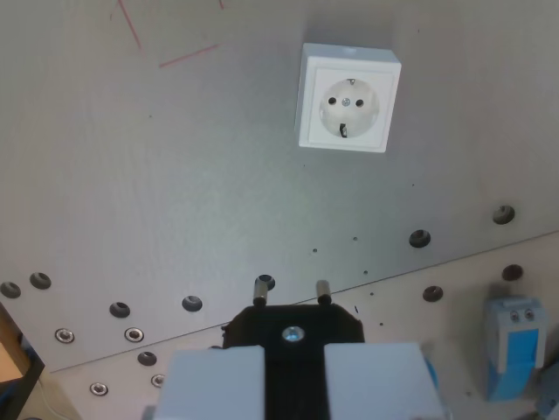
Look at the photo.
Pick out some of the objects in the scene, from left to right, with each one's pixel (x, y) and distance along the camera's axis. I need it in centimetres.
- white power socket: [347, 94], 35.8 cm
- blue gray terminal block: [515, 327], 44.8 cm

